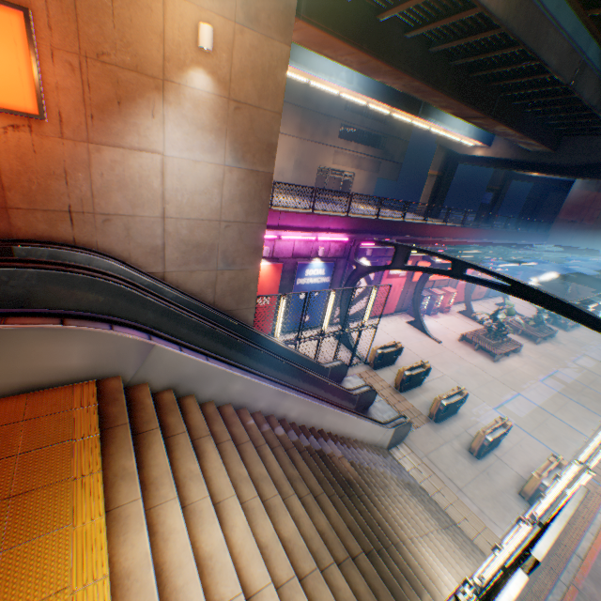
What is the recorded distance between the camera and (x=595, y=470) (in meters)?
12.9

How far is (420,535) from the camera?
6961mm

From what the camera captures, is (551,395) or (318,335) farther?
(551,395)

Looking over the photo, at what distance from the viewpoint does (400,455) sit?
11.6 meters

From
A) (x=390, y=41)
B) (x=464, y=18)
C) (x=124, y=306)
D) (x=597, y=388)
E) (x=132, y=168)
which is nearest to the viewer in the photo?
(x=124, y=306)

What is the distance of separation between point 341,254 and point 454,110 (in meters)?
11.0

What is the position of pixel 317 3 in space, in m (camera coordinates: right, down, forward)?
(0.62, -10.53, 10.65)

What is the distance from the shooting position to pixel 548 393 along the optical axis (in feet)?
57.6

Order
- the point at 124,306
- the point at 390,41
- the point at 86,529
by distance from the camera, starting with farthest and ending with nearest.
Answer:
the point at 390,41
the point at 124,306
the point at 86,529

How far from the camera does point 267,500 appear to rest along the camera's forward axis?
436 cm

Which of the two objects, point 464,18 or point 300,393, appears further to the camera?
point 464,18

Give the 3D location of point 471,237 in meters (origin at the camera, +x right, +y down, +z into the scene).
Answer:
(14.21, -5.26, 24.92)

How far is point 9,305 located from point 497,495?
591 inches

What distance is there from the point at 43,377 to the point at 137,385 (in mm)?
1145

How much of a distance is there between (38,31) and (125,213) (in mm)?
3359

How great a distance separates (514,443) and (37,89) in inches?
761

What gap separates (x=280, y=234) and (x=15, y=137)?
32.7 ft

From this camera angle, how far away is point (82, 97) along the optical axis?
6.05 metres

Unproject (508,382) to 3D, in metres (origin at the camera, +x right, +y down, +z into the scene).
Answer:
(12.35, 4.88, 17.84)

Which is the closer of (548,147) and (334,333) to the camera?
(334,333)

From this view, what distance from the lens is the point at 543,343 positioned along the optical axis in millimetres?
24094

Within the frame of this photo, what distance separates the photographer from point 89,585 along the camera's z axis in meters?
2.36

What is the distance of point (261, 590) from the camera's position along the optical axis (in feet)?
10.1
